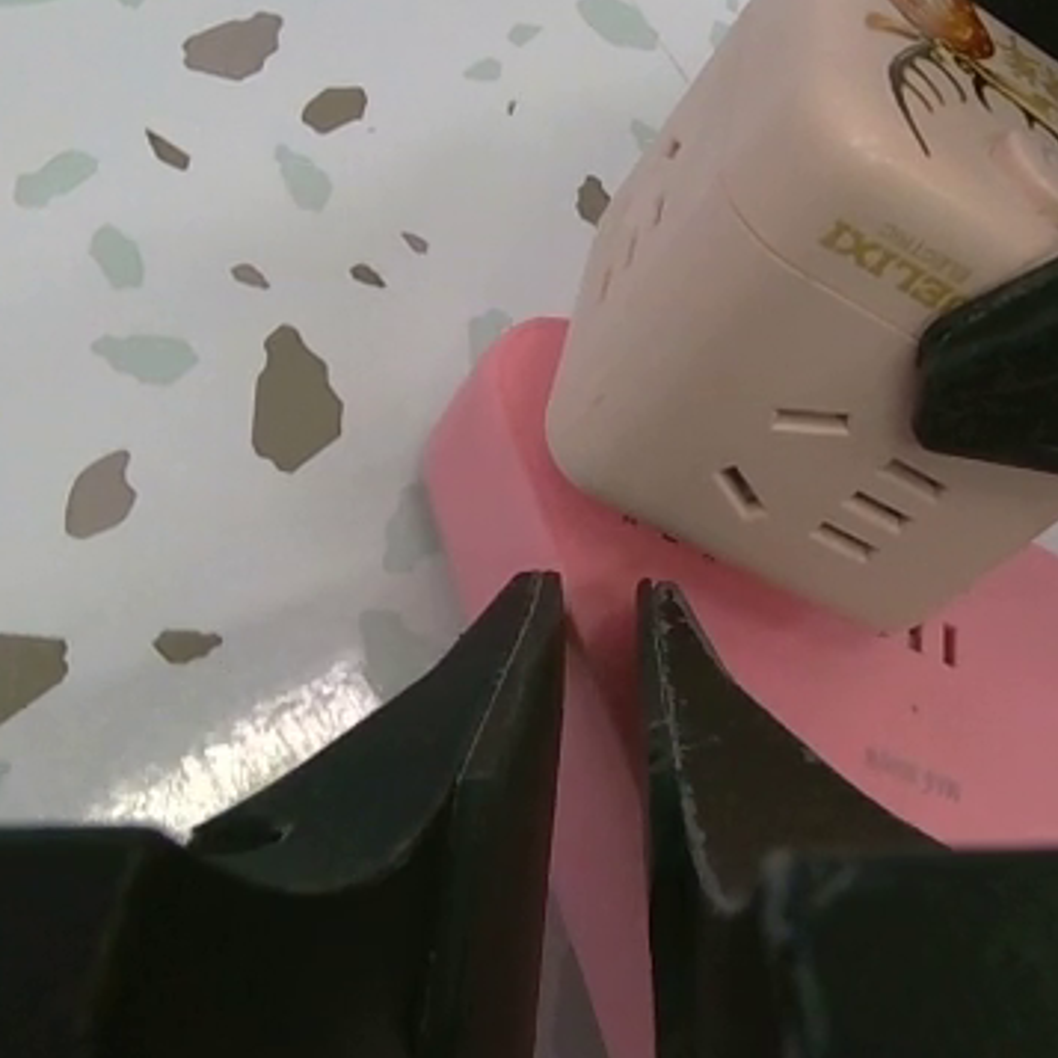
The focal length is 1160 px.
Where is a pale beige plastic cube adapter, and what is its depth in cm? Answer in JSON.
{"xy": [875, 155], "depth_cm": 10.2}
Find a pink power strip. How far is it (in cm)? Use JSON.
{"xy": [1053, 712], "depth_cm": 17.8}
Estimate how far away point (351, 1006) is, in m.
0.050
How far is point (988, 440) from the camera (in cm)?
11.1
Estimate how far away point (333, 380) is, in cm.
19.0
